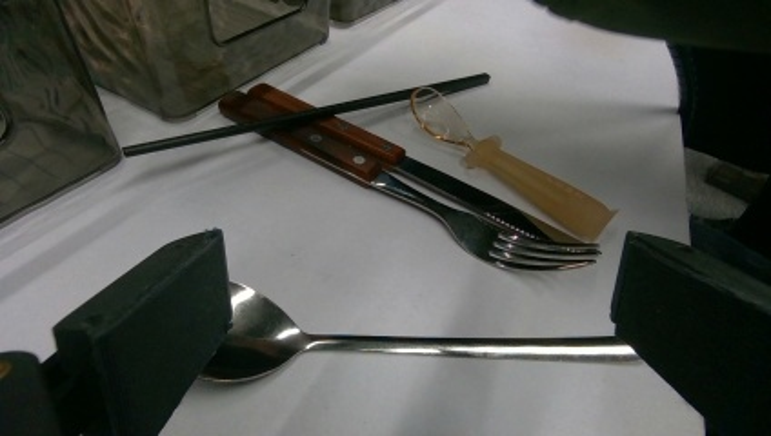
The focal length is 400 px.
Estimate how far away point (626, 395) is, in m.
0.145
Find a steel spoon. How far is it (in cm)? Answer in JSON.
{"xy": [266, 340], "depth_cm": 13.5}
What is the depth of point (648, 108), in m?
0.304
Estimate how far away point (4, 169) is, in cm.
14.7
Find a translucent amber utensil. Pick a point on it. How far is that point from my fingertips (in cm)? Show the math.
Where the fingertips would meet: at (419, 244), depth ≈ 11.4 cm
Translucent amber utensil: at (566, 204), depth ≈ 19.2 cm
Forward = object depth - fingertip depth = 19.2 - 11.4 = 7.8 cm
Right of the fingertips ≈ 7.9 cm
Down from the fingertips ≈ -1.4 cm
Straight-line distance = √(forward² + right² + down²) = √(7.8² + 7.9² + (-1.4)²) = 11.2 cm
